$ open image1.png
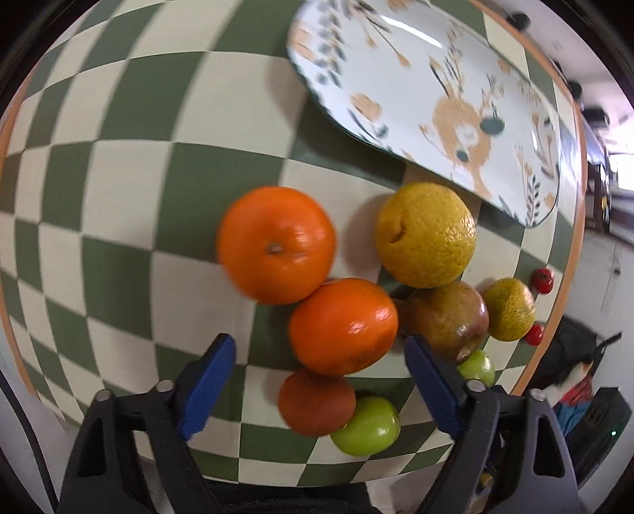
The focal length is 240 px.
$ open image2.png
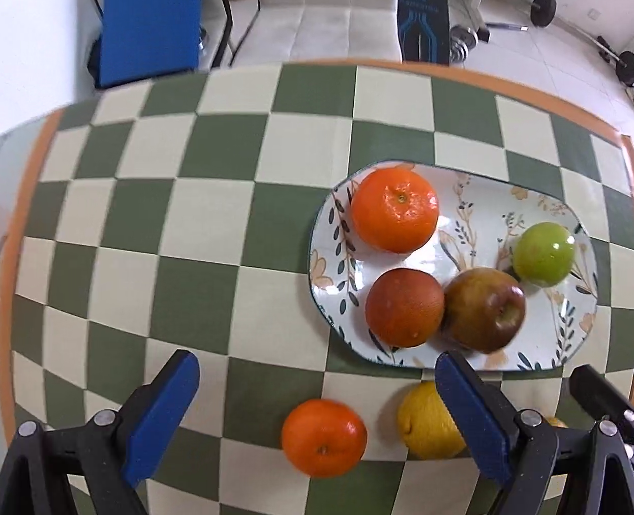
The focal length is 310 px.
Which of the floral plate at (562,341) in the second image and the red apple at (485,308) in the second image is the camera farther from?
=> the floral plate
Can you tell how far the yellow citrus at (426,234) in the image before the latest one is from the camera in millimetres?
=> 126 mm
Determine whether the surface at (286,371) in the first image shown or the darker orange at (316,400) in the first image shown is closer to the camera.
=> the darker orange at (316,400) in the first image shown
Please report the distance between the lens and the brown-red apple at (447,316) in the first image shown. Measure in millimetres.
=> 146 mm
